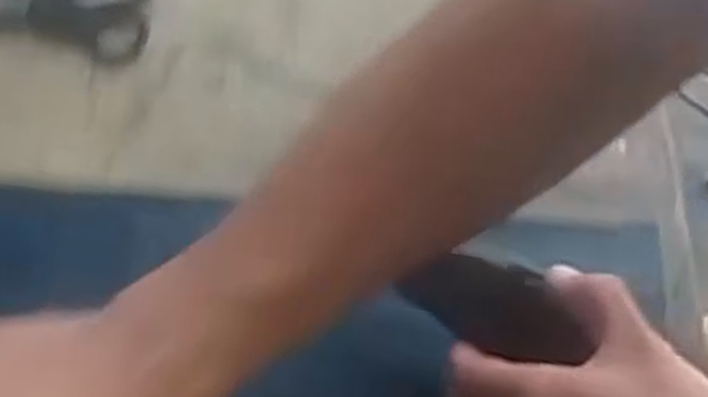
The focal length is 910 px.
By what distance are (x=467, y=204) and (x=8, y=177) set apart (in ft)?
0.98

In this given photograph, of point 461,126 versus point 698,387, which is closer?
point 461,126

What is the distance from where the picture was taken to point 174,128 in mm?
525

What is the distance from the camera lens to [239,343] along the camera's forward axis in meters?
0.32

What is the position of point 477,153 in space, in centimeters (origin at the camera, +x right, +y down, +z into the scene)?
(4.2, -1.5, 31.4)

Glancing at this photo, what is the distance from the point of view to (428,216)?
1.044 feet

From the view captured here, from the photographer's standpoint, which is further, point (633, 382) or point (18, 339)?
point (633, 382)

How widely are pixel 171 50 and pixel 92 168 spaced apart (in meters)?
0.09

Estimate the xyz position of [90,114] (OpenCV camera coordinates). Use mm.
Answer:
(-154, -49, 520)

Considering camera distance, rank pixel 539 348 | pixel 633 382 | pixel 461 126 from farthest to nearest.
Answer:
pixel 539 348 → pixel 633 382 → pixel 461 126

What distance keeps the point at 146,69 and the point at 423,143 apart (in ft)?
0.88

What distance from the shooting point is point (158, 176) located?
0.52m

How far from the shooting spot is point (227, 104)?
1.757 ft

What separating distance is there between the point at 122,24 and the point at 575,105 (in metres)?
0.33

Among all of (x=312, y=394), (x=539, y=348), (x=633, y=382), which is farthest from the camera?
(x=312, y=394)

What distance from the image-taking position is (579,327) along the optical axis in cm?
41.8

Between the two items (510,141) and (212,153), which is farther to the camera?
(212,153)

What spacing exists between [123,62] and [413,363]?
9.61 inches

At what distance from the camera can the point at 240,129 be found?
1.757 feet

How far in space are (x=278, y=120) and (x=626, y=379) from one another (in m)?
0.25

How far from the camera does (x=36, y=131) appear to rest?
513 millimetres

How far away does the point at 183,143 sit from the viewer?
1.724 feet

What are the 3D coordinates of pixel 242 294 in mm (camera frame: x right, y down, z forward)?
(-40, 34, 323)
